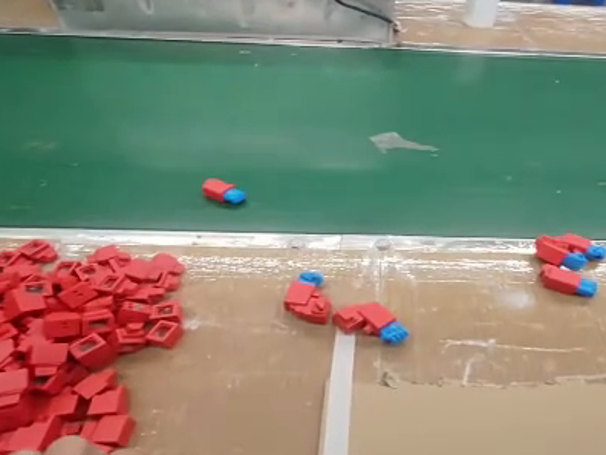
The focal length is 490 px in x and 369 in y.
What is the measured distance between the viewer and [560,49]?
2.747 ft

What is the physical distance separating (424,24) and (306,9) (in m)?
0.261

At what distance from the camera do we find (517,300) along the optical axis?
399 millimetres

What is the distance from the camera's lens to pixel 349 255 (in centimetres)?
45.8

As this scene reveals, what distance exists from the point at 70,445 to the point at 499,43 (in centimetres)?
97.8

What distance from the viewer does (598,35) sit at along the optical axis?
886 mm

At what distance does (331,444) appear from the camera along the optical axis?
32.9 cm

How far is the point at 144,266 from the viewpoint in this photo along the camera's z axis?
1.451 feet

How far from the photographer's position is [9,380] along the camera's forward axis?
343 millimetres

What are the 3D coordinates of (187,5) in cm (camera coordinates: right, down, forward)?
(-19.8, -52.2, 88.6)

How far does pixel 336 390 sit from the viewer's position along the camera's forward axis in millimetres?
357

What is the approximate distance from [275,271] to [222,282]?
1.80 inches

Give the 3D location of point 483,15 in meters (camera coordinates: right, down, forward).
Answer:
(0.368, -0.574, 0.912)

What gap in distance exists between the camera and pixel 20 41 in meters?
0.946

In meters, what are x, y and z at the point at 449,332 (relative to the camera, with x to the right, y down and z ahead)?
(0.119, 0.111, 0.384)
